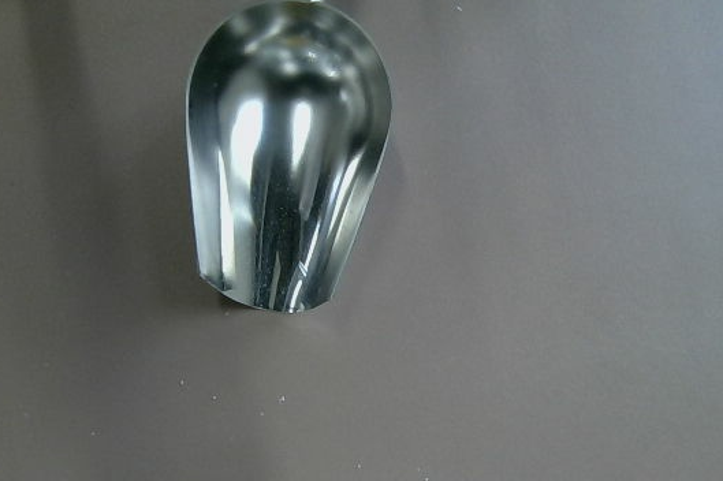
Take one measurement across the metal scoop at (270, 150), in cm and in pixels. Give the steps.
Physical size: about 9.3 cm
Edge pixels: (187, 150), (384, 150)
Apparent size = 384 - 187 = 197 px
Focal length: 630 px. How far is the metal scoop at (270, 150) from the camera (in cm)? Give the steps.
Depth = focal length * physical size / apparent size = 630 * 9.3 / 197 = 29.7 cm
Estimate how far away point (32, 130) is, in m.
0.334
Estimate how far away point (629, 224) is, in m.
0.336
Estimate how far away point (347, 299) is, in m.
0.335
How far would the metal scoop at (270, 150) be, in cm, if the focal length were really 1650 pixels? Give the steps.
Depth = focal length * physical size / apparent size = 1650 * 9.3 / 197 = 77.9 cm
